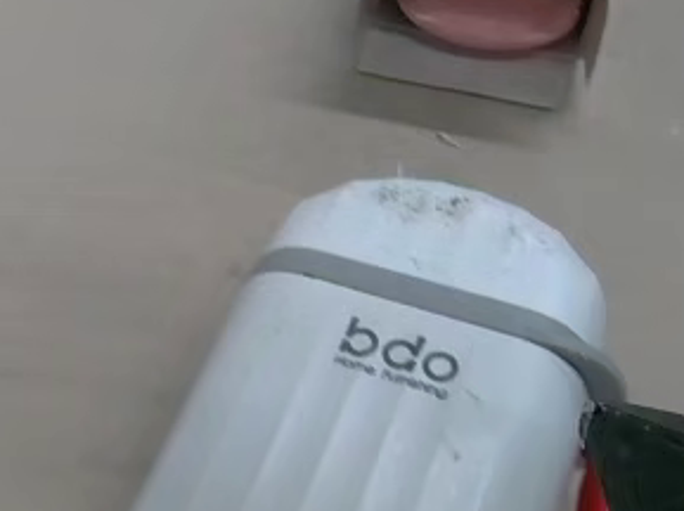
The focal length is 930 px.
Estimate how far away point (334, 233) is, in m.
0.162
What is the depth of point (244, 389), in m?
0.144
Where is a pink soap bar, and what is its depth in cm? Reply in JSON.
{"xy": [488, 15], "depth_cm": 23.3}
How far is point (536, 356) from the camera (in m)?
0.143
